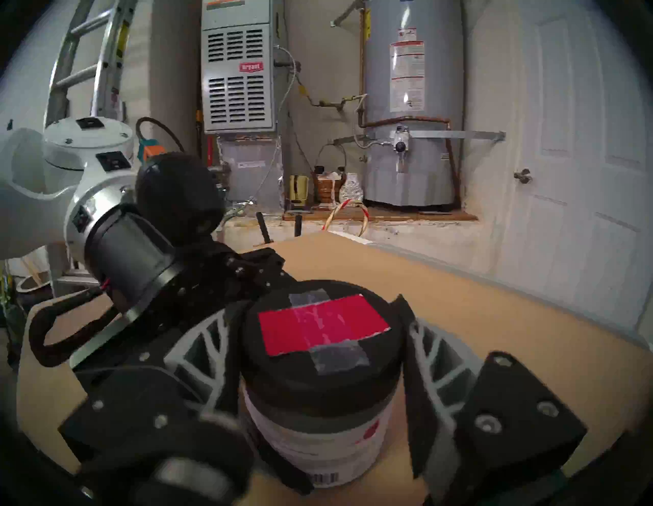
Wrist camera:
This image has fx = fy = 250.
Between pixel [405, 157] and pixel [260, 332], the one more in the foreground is pixel [260, 332].
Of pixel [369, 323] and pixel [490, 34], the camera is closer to pixel [369, 323].
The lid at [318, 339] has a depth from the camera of 9.6 centimeters.
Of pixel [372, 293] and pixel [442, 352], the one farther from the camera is pixel [372, 293].
